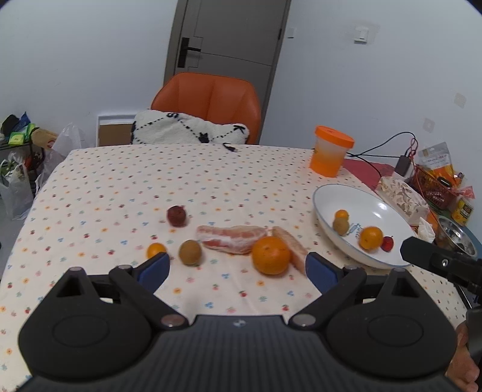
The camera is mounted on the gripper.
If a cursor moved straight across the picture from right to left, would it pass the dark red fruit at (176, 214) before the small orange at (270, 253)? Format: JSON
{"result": "no"}
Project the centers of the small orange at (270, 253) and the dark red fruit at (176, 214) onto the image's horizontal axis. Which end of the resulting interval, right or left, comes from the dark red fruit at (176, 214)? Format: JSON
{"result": "left"}
